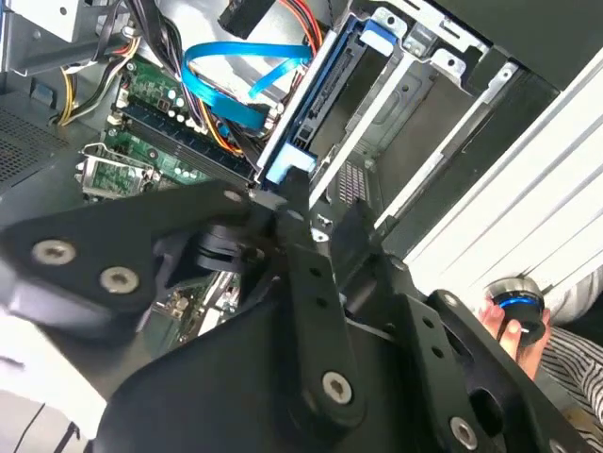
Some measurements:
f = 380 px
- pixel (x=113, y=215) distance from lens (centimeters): 8.1
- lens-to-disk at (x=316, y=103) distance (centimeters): 20.7
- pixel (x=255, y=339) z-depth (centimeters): 7.4
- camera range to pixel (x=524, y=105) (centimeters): 17.3
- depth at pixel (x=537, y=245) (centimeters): 41.2
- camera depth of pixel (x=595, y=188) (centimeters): 37.0
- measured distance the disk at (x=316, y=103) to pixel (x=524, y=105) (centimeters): 10.2
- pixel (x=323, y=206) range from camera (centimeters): 26.2
